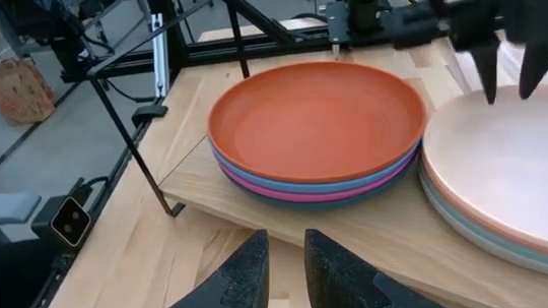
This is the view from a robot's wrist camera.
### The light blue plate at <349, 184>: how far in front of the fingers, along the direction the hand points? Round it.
Around 14 centimetres to go.

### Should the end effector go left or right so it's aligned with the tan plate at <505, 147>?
right

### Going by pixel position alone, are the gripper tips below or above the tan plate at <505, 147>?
The gripper tips appear below the tan plate at <505, 147> in the photo.

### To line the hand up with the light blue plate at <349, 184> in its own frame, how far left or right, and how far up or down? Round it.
The gripper should go 6 centimetres right and 3 centimetres down.

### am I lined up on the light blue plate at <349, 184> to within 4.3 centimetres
no

